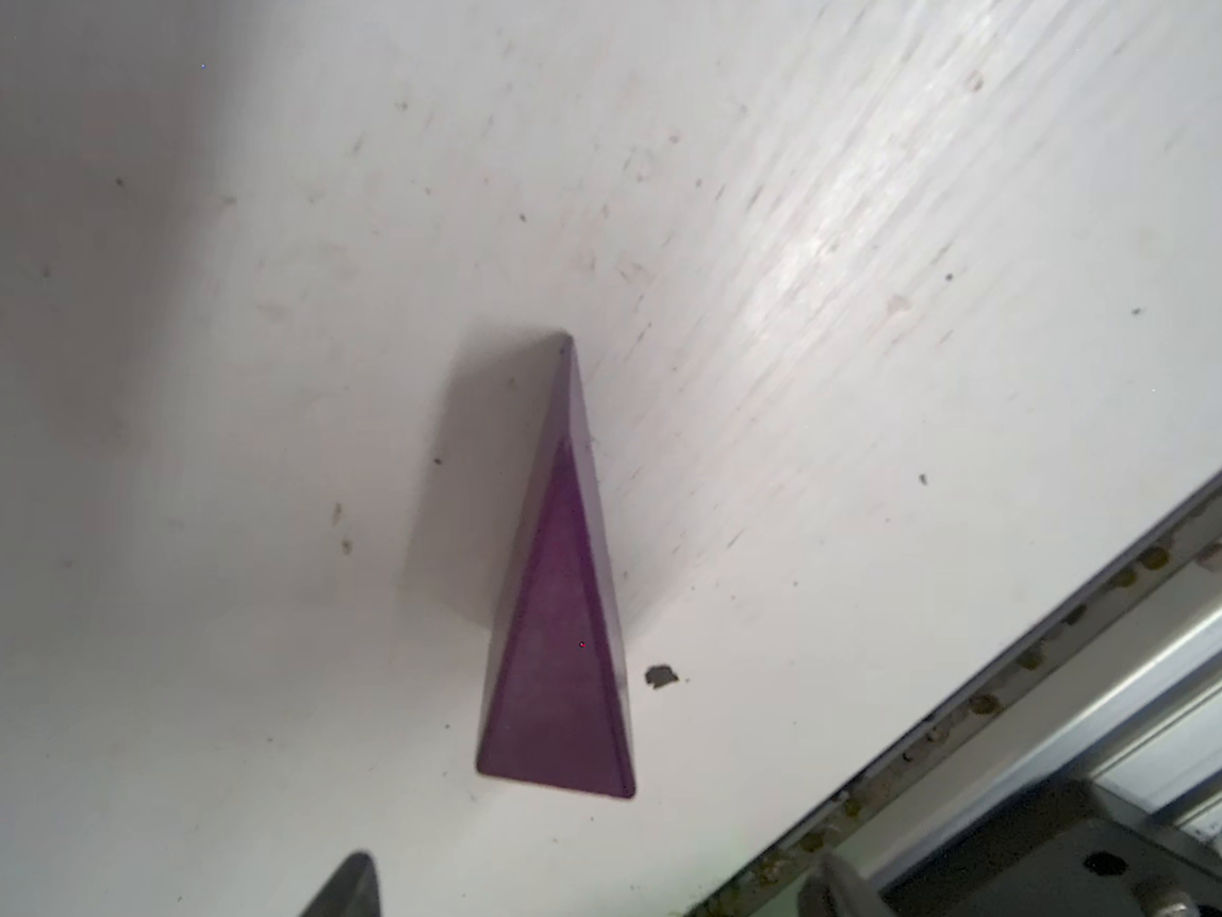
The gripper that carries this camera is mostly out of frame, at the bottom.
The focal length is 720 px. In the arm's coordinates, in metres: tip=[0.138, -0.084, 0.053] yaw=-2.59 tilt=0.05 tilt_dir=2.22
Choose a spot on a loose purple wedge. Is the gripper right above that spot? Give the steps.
Loose purple wedge: pixel (557, 627)
Spot straight below the gripper: (590, 767)
Gap right in the image ≈ -0.004 m
Gap up in the image ≈ 0.027 m
Image right, in the arm's axes = (cos(yaw), sin(yaw)) = (cos(-2.59), sin(-2.59)) = (-0.852, -0.524)
Image up, in the arm's axes = (-sin(yaw), cos(yaw)) = (0.524, -0.852)
Move = gap right × image right + gap up × image up = -0.004 × (-0.852, -0.524) + 0.027 × (0.524, -0.852) = (0.018, -0.021) m
New position = tip + move = (0.138, -0.084) + (0.018, -0.021) = (0.156, -0.105) m
Distance to move = √(0.018² + (-0.021)²) = 0.028 m
Lined up (within 0.02 m)? 0.028 ≥ 0.02, so no
